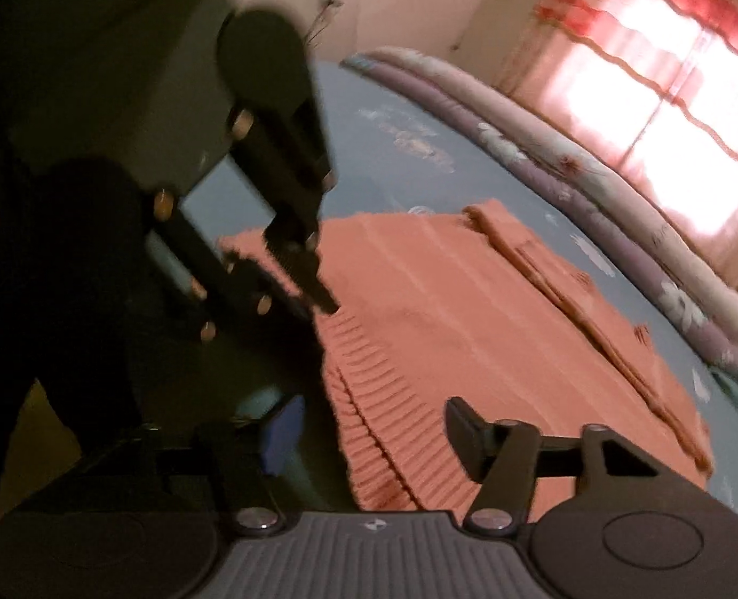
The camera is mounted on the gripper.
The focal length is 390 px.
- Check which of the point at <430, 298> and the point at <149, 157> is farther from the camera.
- the point at <430, 298>
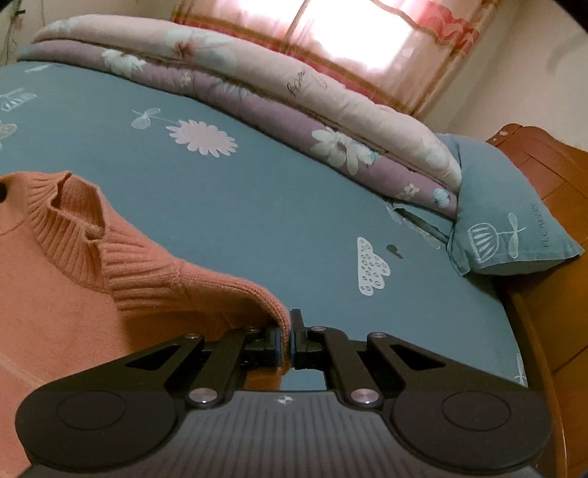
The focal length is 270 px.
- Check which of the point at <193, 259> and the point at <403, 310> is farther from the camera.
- the point at <403, 310>
